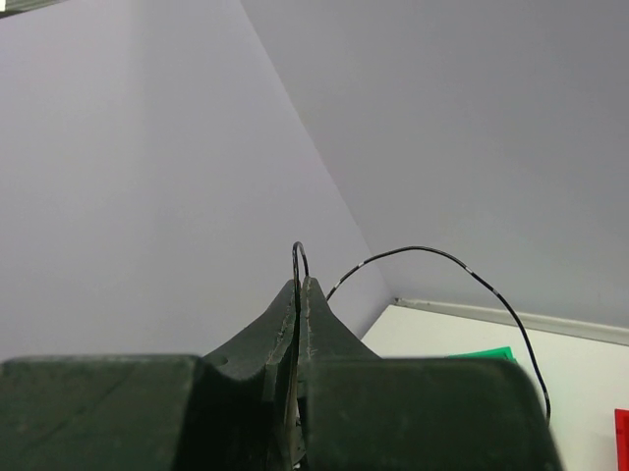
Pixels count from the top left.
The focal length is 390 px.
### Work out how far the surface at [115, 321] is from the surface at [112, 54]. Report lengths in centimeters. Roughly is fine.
45 centimetres

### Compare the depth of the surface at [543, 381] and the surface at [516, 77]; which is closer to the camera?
the surface at [516, 77]

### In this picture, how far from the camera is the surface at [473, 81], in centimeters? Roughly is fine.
61 centimetres

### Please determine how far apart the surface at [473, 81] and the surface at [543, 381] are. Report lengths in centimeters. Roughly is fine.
54 centimetres

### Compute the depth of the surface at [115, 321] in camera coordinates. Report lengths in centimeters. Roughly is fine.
66 centimetres

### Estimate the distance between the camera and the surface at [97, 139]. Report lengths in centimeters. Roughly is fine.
64 centimetres

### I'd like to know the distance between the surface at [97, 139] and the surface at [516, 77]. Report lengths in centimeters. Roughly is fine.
66 centimetres

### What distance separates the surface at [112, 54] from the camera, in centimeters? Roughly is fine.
65 centimetres

